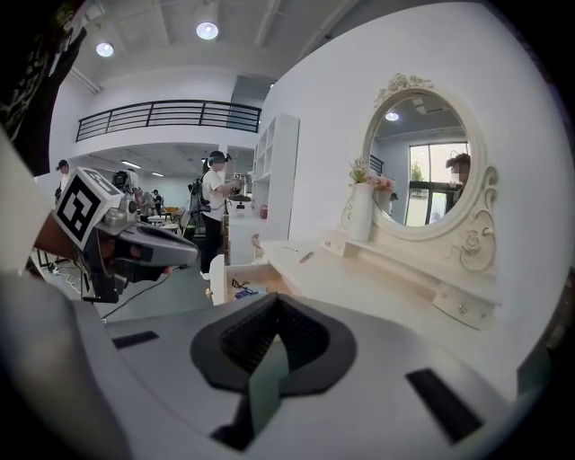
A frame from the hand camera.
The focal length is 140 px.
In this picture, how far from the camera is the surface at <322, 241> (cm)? About 69 centimetres
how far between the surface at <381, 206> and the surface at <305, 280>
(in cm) About 45 centimetres
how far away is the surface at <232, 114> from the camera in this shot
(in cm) About 276 centimetres
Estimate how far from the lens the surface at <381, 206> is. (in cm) About 50 centimetres
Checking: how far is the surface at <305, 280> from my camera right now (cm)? About 38 centimetres
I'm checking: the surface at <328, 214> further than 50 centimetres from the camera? Yes
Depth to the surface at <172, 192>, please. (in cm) About 345 centimetres
